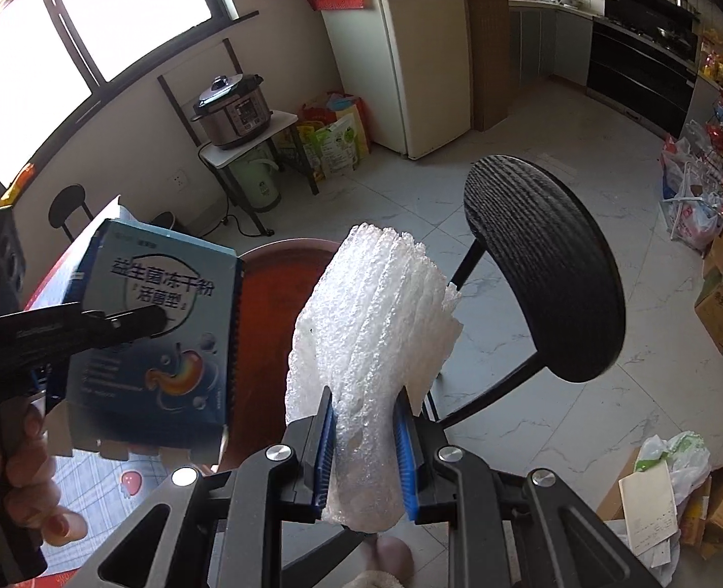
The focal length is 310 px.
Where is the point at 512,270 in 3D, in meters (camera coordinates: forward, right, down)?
(0.275, 0.144, -0.024)

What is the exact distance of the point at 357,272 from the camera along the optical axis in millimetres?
116

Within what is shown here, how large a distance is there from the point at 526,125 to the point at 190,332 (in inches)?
81.46

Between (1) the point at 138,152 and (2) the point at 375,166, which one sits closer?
(1) the point at 138,152

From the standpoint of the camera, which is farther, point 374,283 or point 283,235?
point 283,235

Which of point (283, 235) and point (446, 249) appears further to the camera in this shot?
point (283, 235)

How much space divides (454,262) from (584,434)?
75.2 centimetres

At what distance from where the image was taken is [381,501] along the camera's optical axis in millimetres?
88

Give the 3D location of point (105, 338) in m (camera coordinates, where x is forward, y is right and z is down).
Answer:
(0.138, -0.152, 0.023)

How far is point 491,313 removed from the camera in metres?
0.980

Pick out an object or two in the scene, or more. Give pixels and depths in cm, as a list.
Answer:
- cream fridge [426,62]: 105.4 cm
- pale marbled floor [543,129]: 150.3 cm
- black round stool [543,265]: 23.3 cm

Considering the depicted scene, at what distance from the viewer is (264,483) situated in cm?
6.4

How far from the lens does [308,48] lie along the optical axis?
4.047 feet

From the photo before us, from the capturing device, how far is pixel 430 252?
3.792 ft

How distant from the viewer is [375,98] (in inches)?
50.77

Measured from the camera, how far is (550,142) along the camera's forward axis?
1.425m

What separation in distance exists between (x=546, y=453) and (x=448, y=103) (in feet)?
4.975

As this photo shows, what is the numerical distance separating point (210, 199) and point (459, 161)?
1.300 m
